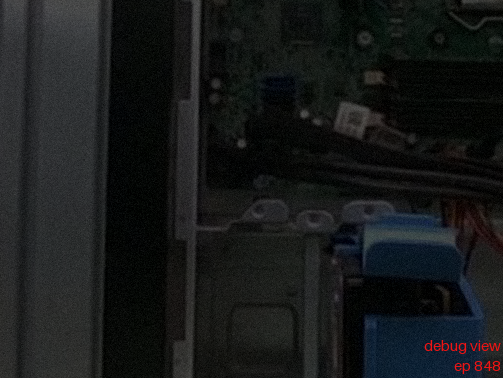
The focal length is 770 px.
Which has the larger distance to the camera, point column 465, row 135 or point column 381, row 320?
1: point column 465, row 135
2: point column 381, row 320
1

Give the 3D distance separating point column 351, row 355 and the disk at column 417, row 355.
1.2 centimeters.

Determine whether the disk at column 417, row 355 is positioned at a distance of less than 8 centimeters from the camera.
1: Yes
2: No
2

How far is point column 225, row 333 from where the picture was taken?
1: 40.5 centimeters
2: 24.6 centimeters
1

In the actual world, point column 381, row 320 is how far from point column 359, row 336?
0.8 centimeters.

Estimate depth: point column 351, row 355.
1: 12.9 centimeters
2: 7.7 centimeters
1

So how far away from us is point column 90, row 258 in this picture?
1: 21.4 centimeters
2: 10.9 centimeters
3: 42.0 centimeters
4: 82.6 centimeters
3

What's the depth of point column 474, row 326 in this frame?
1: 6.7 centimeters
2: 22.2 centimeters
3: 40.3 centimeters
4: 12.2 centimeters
4

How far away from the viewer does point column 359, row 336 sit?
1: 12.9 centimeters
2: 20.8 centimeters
1

